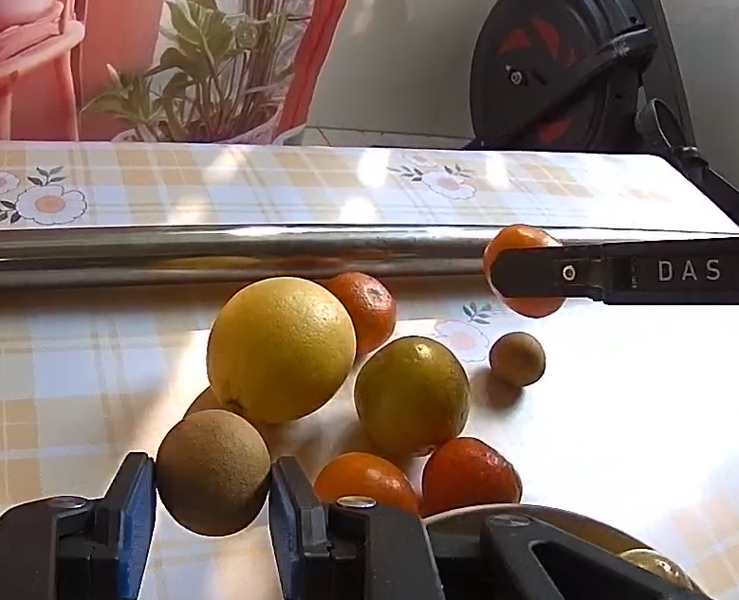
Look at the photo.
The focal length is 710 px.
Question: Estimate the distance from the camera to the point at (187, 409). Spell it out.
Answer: Twenty-seven centimetres.

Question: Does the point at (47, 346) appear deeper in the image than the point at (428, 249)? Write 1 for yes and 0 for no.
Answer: 0

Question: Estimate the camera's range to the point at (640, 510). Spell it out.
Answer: Thirty centimetres.

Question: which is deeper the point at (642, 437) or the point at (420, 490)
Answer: The point at (642, 437).

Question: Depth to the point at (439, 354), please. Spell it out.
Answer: Twenty-eight centimetres.

